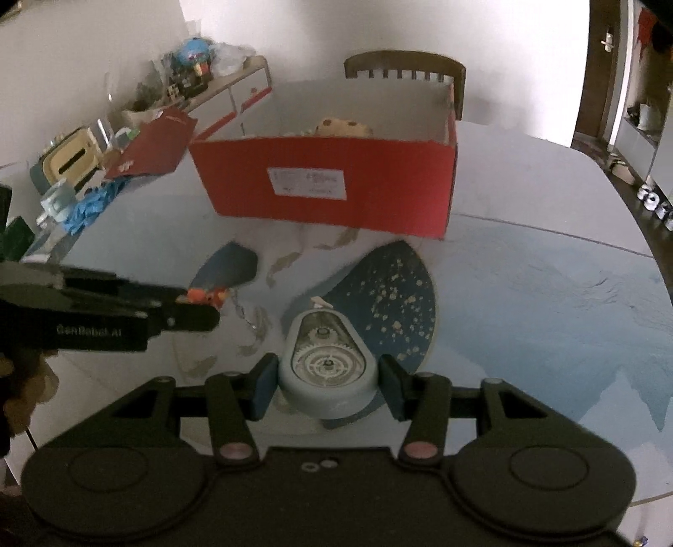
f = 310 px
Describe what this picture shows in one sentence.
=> A black gripper holds a white, rounded device over a table with a blue and white patterned surface, while another gripper reaches in from the left and an open red box sits further back.
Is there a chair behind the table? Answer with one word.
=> Yes
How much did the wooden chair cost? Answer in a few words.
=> Can't tell from the photo.
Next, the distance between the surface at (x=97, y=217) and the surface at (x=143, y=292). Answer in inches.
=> That's roughly 16.4 in.
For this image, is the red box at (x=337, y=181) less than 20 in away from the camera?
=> yes
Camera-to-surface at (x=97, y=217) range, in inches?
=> About 18.4 in.
